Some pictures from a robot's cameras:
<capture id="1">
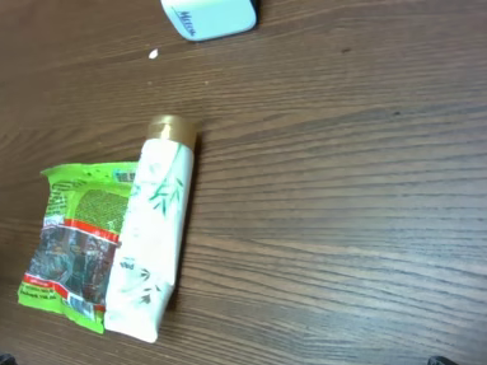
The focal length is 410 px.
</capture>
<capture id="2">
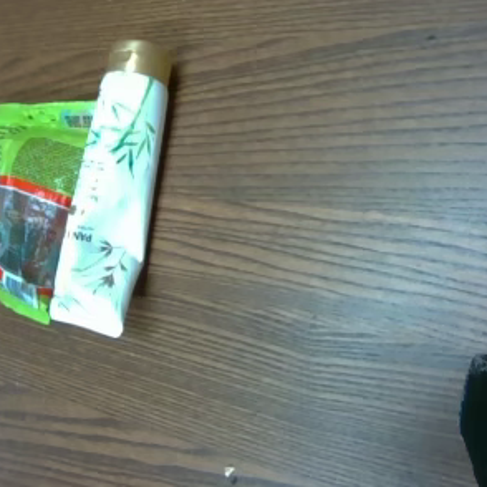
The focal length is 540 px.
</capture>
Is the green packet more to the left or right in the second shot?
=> left
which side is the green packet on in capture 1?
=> left
